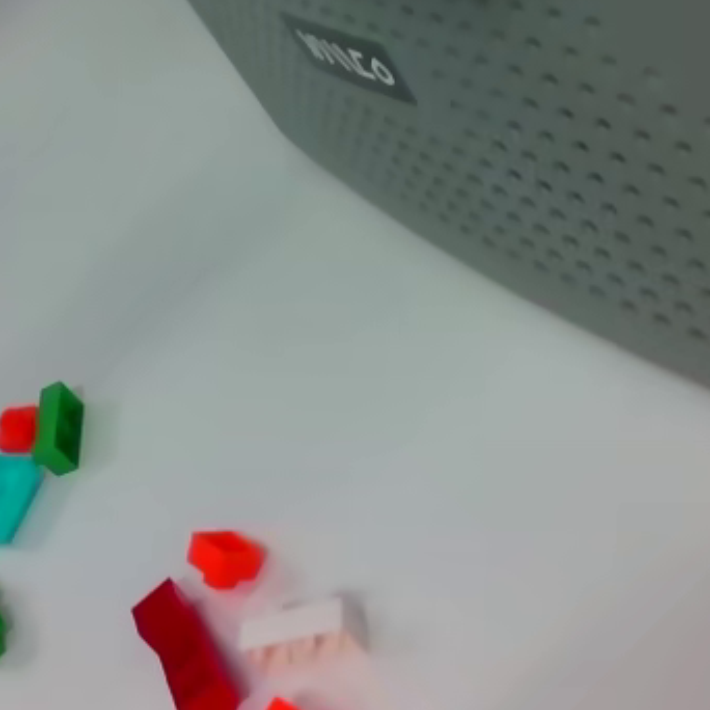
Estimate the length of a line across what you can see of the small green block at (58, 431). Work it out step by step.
Real size ≈ 3.2 cm
Edges: (53, 472), (65, 385)
Apparent size = √((65 - 53)² + (472 - 385)²) = 88 px
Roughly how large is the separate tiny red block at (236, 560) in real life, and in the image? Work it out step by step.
Real size ≈ 2.1 cm
Edges: (189, 560), (262, 560)
Apparent size = 262 - 189 = 73 px
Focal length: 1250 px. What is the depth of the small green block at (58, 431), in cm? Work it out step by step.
Depth = focal length × real size / apparent size = 1250 × 3.2 / 88 = 45.5 cm
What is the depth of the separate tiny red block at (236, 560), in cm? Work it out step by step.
Depth = focal length × real size / apparent size = 1250 × 2.1 / 73 = 36.0 cm
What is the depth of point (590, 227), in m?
0.30
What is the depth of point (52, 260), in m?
0.54
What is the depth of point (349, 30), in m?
0.32
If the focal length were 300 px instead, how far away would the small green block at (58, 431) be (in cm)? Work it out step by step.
Depth = focal length × real size / apparent size = 300 × 3.2 / 88 = 10.9 cm
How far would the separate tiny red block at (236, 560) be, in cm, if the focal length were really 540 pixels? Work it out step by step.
Depth = focal length × real size / apparent size = 540 × 2.1 / 73 = 15.5 cm
